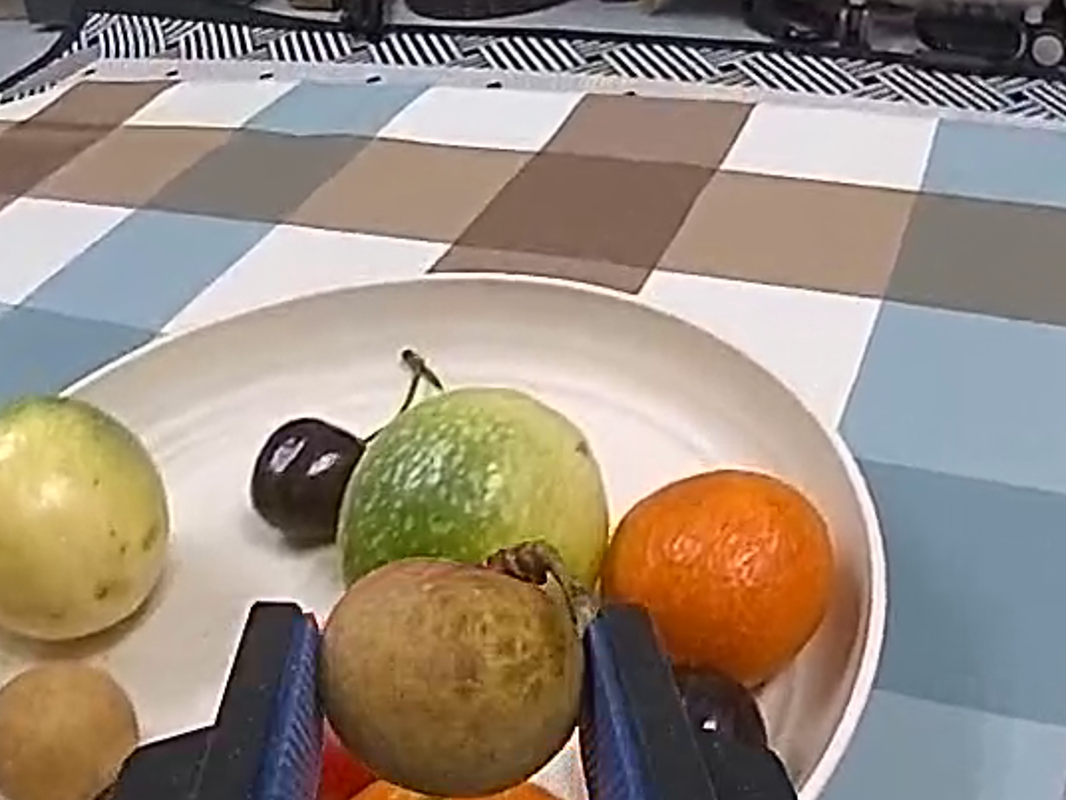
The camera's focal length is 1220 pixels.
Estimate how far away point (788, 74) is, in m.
1.524
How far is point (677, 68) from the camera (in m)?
1.586
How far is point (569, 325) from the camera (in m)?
0.283
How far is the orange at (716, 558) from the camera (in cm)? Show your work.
Actual size ≈ 3.6 cm
Opposite edges: (648, 495), (806, 641)
Size in pixels = √((806 - 648)² + (641 - 495)²) = 215 px
Distance from the camera = focal length × actual size / size in pixels = 1220 × 3.6 / 215 = 20.4 cm
